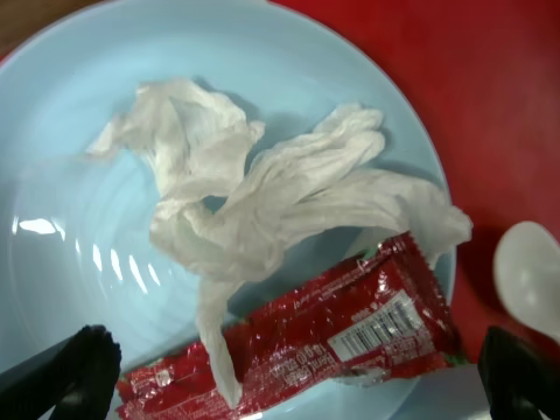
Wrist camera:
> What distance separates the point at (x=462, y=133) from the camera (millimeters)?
~153 millimeters.
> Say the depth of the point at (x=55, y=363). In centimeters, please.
~7.5 centimeters.
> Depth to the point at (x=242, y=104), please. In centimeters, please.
~14.9 centimeters.
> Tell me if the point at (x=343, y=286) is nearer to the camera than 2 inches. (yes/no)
No.
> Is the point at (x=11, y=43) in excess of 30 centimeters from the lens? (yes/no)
No.
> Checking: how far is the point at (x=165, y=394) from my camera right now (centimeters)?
~15.1 centimeters.
